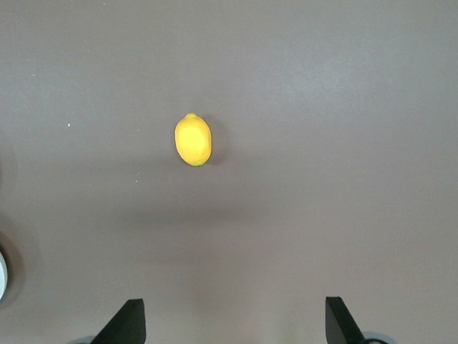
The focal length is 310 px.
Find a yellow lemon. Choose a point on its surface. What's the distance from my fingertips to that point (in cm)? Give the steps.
Where the fingertips would meet: at (235, 303), depth: about 16.4 cm
Yellow lemon: at (192, 134), depth: about 50.6 cm
Ahead = object depth - fingertip depth = 50.6 - 16.4 = 34.2 cm
Right of the fingertips: about -9.3 cm
Down from the fingertips: about -15.4 cm
Total distance = sqrt(ahead^2 + right^2 + down^2) = sqrt(34.2^2 + (-9.3)^2 + (-15.4)^2) = 38.6 cm
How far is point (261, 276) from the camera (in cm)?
63.4
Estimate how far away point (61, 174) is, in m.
0.595
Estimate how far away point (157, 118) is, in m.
0.562
